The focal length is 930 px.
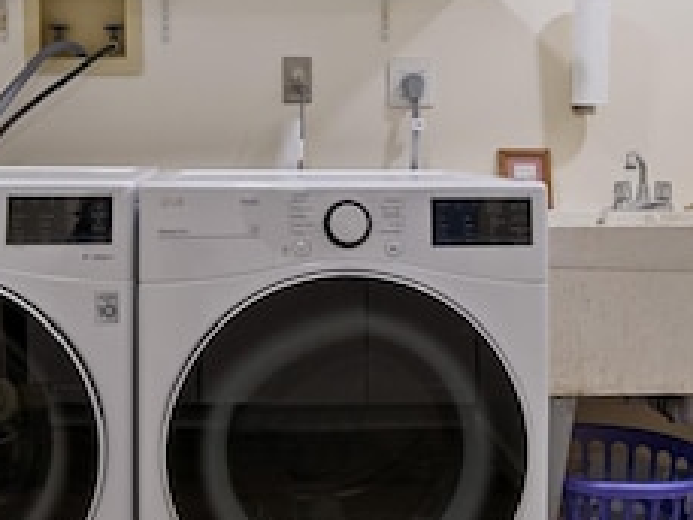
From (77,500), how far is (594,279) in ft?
3.57

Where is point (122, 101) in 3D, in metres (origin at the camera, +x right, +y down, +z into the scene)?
(-0.59, -0.42, 2.38)

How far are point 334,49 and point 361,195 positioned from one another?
99 cm

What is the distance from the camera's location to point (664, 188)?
2553 millimetres

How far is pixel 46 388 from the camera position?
60.6 inches

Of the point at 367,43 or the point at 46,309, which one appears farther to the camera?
the point at 367,43

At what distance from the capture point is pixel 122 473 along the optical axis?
1.57 metres

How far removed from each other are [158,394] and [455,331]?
1.65 feet

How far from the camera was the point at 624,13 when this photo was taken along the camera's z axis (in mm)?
2539

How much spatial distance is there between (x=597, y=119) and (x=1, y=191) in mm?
1649

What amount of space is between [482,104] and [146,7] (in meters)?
0.93

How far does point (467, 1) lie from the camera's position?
247 cm

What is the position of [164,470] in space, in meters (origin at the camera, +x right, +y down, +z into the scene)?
(-0.31, 0.34, 1.57)

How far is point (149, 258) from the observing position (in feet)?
5.07

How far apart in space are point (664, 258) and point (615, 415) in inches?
29.0

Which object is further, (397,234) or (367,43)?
(367,43)

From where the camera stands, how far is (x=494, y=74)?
2504 mm

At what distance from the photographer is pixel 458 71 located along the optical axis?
249cm

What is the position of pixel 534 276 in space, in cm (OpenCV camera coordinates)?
(30, 2, 161)

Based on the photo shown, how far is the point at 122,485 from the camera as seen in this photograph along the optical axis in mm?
1569
